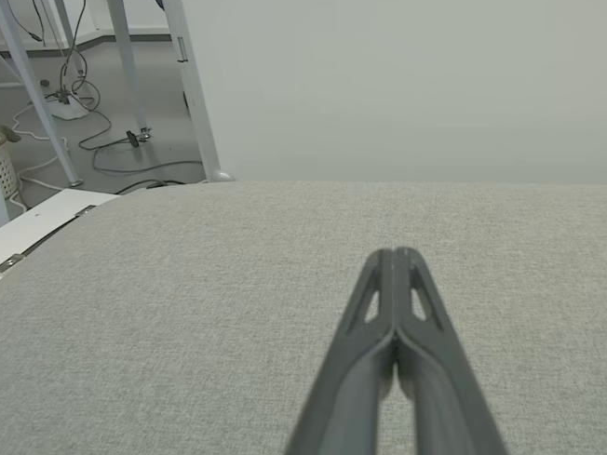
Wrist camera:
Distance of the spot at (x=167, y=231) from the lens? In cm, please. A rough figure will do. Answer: 43
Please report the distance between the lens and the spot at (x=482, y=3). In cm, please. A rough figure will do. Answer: 54
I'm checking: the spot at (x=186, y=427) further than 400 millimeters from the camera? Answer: no
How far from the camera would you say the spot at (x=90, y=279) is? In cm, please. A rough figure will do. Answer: 39
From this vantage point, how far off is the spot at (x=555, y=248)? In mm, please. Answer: 324
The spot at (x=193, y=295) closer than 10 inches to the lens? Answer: no
